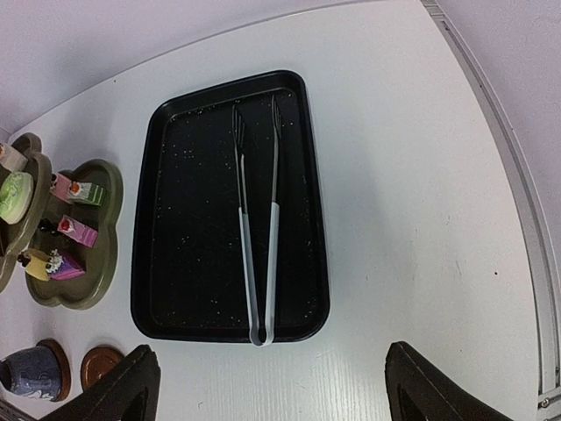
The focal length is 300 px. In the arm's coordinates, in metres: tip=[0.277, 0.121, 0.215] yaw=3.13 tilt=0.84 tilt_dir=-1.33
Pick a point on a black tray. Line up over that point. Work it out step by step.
Black tray: at (188, 285)
Going straight down, the gripper lands at: (329, 330)
Error right in the image ≈ -0.167 m
Error up in the image ≈ 0.053 m
Image right, in the arm's axes = (cos(yaw), sin(yaw)) = (cos(3.13), sin(3.13)) = (-1.000, 0.012)
Image up, in the arm's axes = (-sin(yaw), cos(yaw)) = (-0.012, -1.000)
Move = error right · image right + error up · image up = -0.167 · (-1.000, 0.012) + 0.053 · (-0.012, -1.000) = (0.166, -0.055) m
New position = tip + move = (0.277, 0.121) + (0.166, -0.055) = (0.443, 0.066) m
Length of the move = √(0.166² + (-0.055)²) = 0.175 m
Already lined up (within 0.02 m)? 0.175 ≥ 0.02, so no
